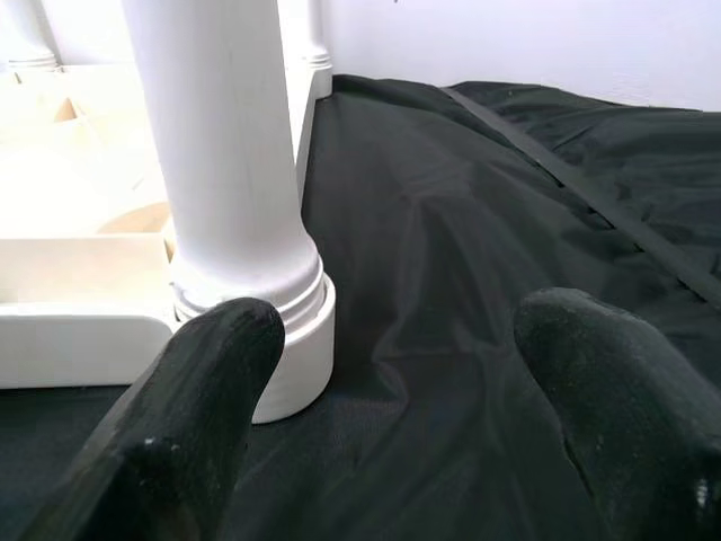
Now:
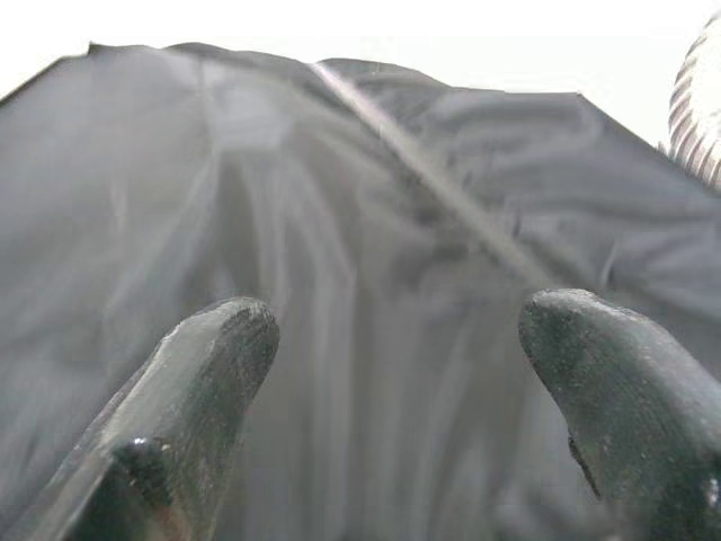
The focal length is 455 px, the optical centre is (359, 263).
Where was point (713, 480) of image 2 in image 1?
on the gripper
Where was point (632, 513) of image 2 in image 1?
on the gripper
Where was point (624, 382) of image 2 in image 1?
on the gripper
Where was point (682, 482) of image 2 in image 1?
on the gripper
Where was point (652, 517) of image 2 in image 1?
on the gripper
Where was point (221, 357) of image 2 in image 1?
on the gripper
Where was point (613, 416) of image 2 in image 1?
on the gripper
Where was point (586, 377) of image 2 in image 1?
on the gripper
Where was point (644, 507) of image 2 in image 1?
on the gripper
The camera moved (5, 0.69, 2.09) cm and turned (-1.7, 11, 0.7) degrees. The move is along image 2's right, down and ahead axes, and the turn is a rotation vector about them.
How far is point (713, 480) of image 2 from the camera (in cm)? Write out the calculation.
Match in image 1: it moves with the camera, so can't triangulate
Depth: about 5.4 cm
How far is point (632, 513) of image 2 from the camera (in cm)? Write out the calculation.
Match in image 1: it moves with the camera, so can't triangulate
Depth: about 6.6 cm
